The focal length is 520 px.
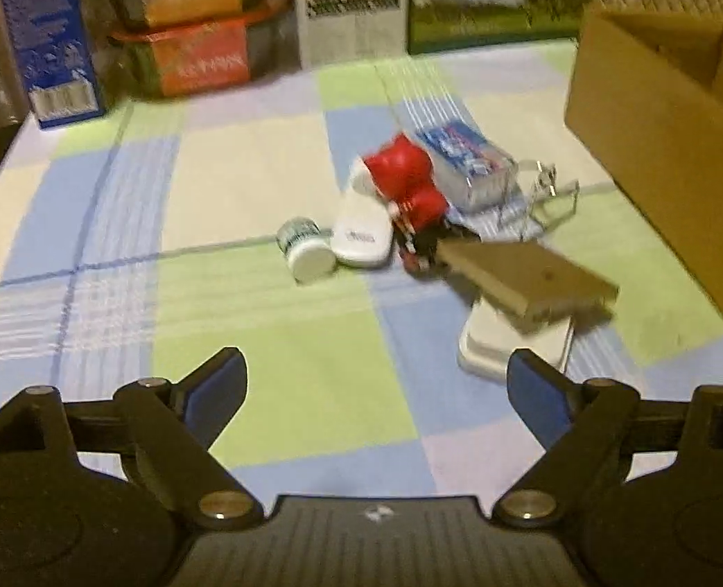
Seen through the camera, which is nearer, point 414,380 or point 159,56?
point 414,380

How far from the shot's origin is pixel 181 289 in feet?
1.109

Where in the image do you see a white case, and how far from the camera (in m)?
(363, 229), 0.353 m

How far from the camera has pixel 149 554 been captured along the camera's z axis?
0.053 m

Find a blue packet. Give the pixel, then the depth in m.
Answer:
(464, 159), 0.375 m

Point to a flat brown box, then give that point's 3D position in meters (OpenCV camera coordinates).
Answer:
(529, 281), at (0.094, -0.006, 0.278)

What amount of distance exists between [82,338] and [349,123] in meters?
0.304

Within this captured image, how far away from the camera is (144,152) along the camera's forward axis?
17.50 inches

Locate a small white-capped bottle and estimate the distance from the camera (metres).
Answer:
[308, 249], 0.329 metres

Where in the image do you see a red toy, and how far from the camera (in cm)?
[408, 187], 34.9 cm

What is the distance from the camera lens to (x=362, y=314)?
1.056 ft

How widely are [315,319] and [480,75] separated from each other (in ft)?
1.204

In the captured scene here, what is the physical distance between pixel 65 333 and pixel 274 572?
320 millimetres

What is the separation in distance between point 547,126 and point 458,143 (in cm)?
13.5

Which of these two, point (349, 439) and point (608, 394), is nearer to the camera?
point (608, 394)

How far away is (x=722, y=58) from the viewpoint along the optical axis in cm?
41.8

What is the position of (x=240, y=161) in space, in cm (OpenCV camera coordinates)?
(-10.6, -11.3, 43.1)

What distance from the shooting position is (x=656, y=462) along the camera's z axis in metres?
0.234

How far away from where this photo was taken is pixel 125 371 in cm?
29.3

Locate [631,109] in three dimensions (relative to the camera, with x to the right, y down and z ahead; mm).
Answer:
(214, -141, 351)

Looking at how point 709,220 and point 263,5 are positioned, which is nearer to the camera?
point 709,220

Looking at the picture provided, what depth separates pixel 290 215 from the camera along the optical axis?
1.264 feet

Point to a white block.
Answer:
[507, 345]
